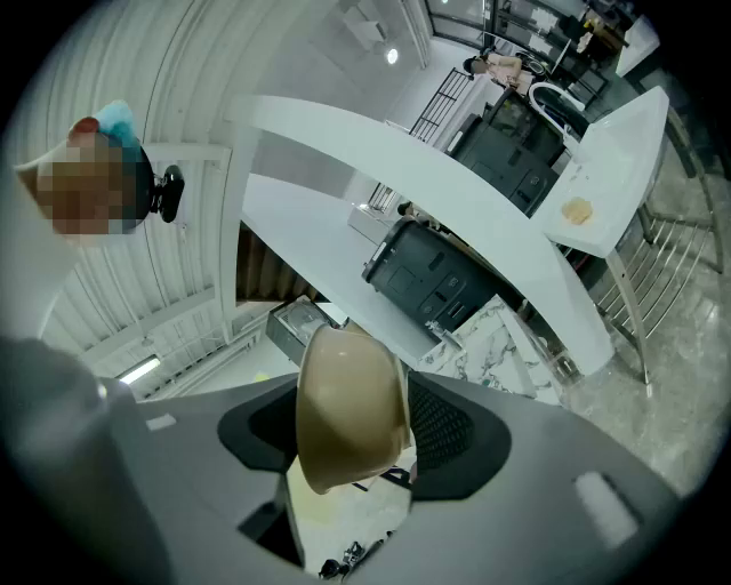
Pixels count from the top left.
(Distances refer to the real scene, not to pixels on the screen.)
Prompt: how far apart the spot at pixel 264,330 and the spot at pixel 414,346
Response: Roughly 125.8 inches

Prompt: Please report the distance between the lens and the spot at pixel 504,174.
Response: Roughly 25.1 inches

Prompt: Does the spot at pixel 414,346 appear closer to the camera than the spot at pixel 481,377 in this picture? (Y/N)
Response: N

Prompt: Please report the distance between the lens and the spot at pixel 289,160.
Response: Roughly 127.0 inches

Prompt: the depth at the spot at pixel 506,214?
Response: Roughly 18.0 inches

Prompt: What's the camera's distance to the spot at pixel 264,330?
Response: Roughly 126.7 inches

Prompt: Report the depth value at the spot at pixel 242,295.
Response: Roughly 89.9 inches

